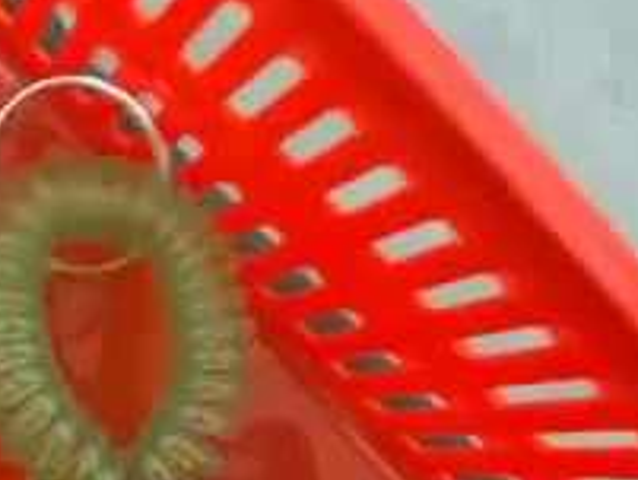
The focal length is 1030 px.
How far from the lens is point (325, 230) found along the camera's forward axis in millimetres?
122

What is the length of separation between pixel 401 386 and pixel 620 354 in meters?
0.04

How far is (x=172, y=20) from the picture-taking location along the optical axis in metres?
0.11

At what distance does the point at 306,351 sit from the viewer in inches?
5.65

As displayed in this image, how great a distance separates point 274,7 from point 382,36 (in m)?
0.01

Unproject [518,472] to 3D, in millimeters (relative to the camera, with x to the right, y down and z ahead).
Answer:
(23, 28, 132)

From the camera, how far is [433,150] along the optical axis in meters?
0.10

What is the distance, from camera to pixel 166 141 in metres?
0.13

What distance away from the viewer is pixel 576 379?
0.366 ft

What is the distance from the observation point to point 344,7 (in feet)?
0.30

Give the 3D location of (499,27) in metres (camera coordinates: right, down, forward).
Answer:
(0.193, -0.239, 1.300)

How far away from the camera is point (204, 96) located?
0.12 metres

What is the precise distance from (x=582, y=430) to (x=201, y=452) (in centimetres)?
4.0

